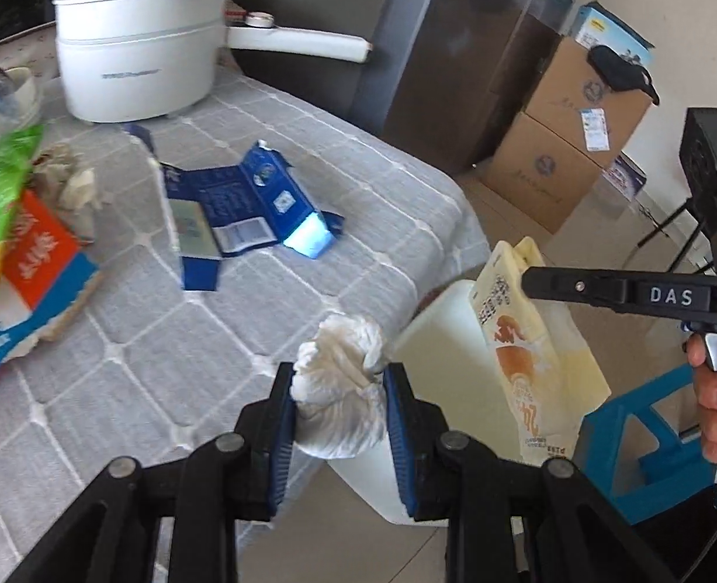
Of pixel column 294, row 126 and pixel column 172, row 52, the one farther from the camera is pixel column 294, row 126.
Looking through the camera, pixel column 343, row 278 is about 28 centimetres away.
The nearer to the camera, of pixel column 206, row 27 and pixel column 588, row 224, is pixel column 206, row 27.
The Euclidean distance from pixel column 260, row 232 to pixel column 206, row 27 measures 27 centimetres.
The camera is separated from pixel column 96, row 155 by 29 centimetres.
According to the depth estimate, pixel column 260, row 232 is 28 centimetres from the camera.
